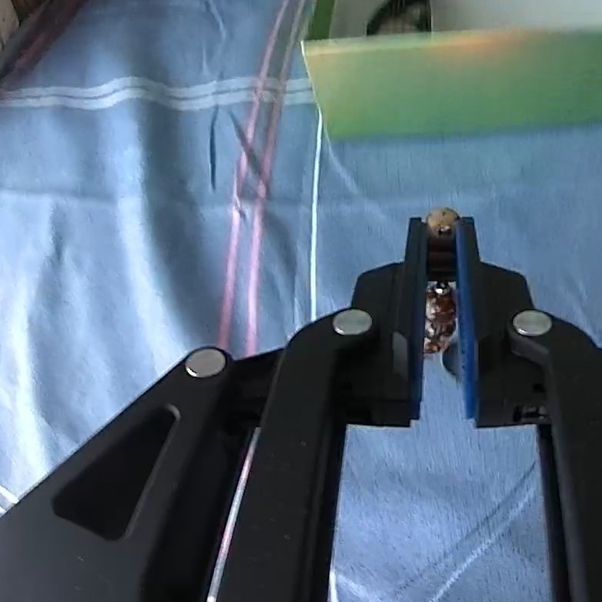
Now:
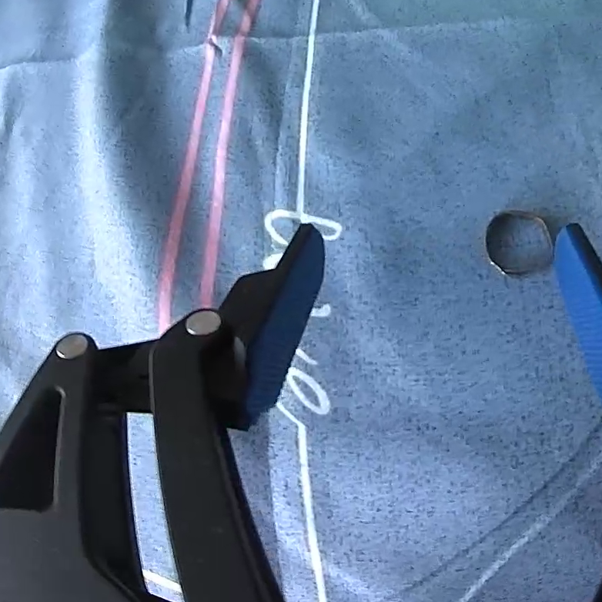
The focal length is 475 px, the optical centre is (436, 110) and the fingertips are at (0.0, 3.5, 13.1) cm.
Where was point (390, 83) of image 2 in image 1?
[373, 244]
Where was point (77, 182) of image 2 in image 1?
[133, 308]
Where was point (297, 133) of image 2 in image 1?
[308, 282]
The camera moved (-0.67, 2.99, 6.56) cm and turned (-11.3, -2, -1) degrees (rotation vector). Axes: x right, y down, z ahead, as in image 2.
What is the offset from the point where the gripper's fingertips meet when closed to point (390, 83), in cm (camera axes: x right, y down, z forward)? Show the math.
Match in image 1: (373, 244)
Lens distortion: too large to triangulate
Depth by eye ≈ 16.9 cm
Right of the camera = (x − centre x) × depth ÷ focal length = (390 − 436) × 16.9 ÷ 475 = -1.6 cm
Down from the camera = (y − centre y) × depth ÷ focal length = (83 − 110) × 16.9 ÷ 475 = -1.0 cm
From the fingertips = (right, down, depth) − fingertips = (-1.6, -1.0, 16.9) − (0.0, 3.5, 13.1) = (-1.6, -4.5, 3.8) cm
Is that point where the fingertips would close? no
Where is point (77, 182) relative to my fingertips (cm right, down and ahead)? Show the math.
Match in image 1: (133, 308)
Lens distortion: noticeable, but triangulation still works here
With the camera's turn undone = (133, 308) rotated by (11.3, 2, 1) degrees = (170, 198)
Disparity in x = 170 − 77 = 93 px
Pixels from centre = 170 − 436 = -266 px
Depth = (focal length × move right − pixels from centre × move ahead) ÷ disparity = (475 × (-0.67) − (-266) × 6.56) ÷ 93 = (-318.25 − (-1744.96)) ÷ 93 = 1426.71 ÷ 93 = 15.3 cm
Right of the camera ≈ -14.9 cm
Down from the camera ≈ 3.0 cm
From the fingertips = (right, down, depth) − fingertips = (-14.9, 3.0, 15.3) − (0.0, 3.5, 13.1) = (-14.9, -0.5, 2.2) cm
Is that point where the fingertips would close? no
